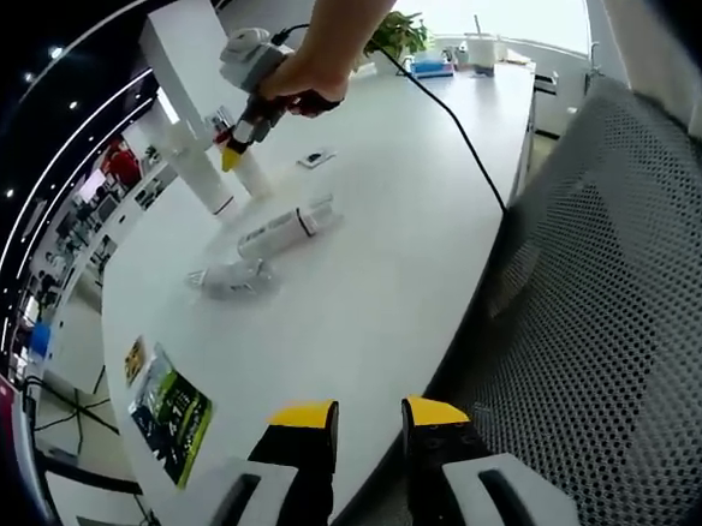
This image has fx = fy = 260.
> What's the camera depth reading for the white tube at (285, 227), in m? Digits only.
0.26
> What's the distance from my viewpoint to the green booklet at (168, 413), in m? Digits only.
0.19
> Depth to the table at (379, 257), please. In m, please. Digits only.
0.23
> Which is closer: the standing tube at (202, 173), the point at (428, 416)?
point at (428, 416)
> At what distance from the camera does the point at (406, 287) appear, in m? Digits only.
0.20
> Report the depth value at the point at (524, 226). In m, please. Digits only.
0.18
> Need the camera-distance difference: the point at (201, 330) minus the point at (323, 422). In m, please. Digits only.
0.16
